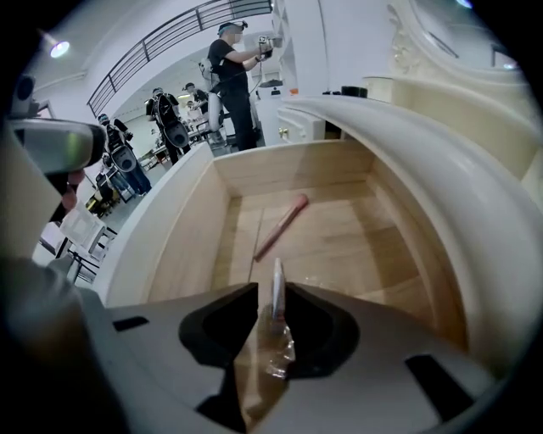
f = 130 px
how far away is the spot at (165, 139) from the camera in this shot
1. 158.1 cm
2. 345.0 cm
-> 1.
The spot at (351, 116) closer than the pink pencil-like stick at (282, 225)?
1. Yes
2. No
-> 1.
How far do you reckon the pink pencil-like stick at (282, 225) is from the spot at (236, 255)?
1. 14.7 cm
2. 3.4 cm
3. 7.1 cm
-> 3.
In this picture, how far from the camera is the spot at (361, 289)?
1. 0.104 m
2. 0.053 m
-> 1.
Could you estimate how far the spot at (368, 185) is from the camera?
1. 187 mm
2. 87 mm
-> 1.
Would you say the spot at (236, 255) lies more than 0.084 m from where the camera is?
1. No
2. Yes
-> 2.
